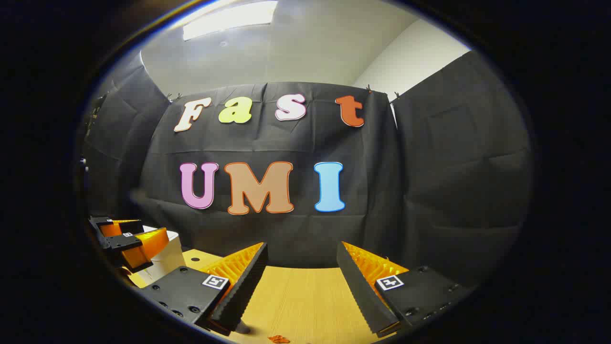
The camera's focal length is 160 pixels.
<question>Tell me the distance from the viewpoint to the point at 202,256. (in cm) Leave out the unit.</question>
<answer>64.4</answer>
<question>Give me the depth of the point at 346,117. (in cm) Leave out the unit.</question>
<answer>86.6</answer>
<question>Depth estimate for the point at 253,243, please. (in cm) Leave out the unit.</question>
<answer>70.6</answer>
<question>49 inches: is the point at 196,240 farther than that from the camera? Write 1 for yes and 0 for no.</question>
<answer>0</answer>
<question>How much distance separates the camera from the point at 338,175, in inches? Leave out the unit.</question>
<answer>30.0</answer>
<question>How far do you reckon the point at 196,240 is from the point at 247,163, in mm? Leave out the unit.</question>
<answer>584</answer>
